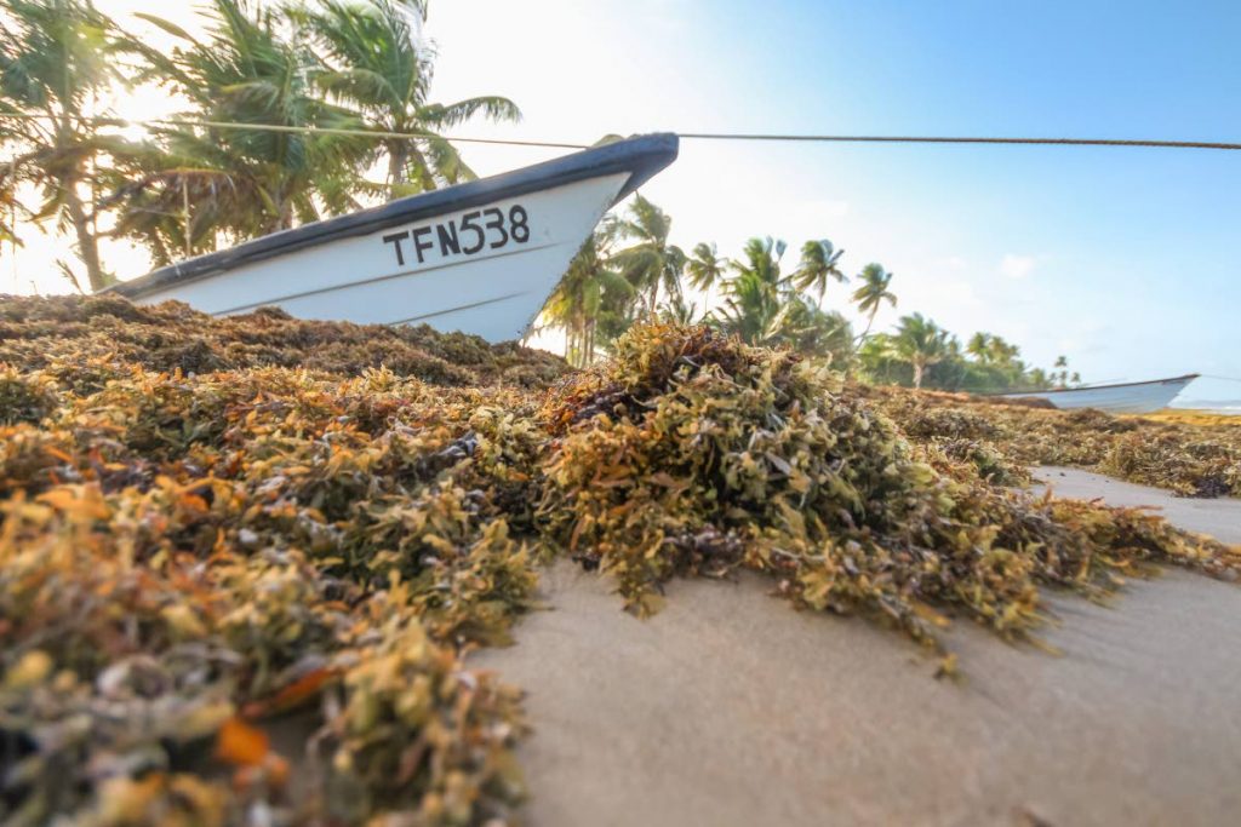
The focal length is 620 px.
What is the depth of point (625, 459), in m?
1.99
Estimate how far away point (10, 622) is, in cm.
129.2
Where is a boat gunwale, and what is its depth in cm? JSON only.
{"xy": [425, 207], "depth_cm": 498.0}
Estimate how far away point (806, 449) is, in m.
1.92
